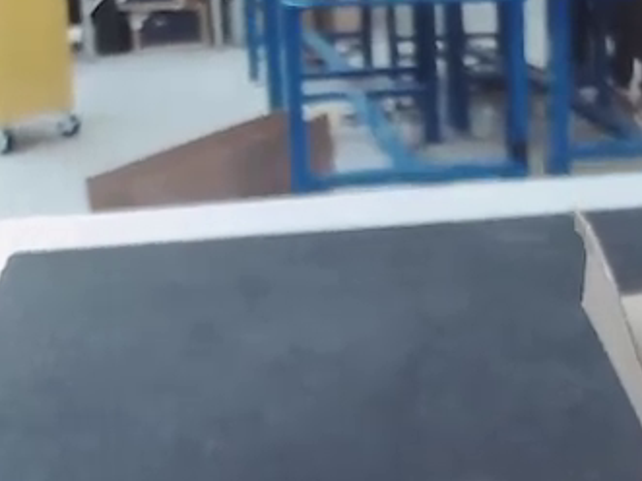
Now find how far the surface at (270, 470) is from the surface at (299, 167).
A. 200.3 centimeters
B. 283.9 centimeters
B. 283.9 centimeters
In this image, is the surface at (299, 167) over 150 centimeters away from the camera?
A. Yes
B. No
A. Yes
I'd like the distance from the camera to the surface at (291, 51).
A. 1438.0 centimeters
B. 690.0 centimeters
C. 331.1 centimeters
C. 331.1 centimeters
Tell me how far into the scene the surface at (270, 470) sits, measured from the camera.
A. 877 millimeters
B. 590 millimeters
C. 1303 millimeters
B. 590 millimeters
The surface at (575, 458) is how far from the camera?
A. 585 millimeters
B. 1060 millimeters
A. 585 millimeters
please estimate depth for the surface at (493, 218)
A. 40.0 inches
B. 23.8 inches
A. 40.0 inches
